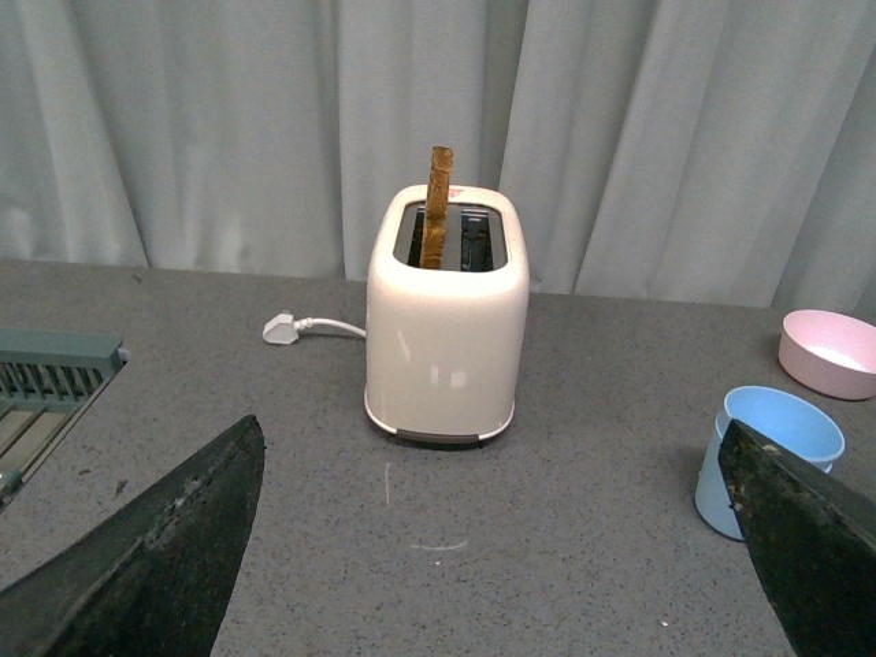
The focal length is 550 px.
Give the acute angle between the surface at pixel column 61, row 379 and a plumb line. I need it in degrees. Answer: 4 deg
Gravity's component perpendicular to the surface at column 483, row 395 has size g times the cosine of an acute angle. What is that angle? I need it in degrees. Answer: 90 deg
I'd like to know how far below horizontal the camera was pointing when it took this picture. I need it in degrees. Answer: 33 deg
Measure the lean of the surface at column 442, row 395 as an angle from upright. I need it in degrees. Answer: 1 deg
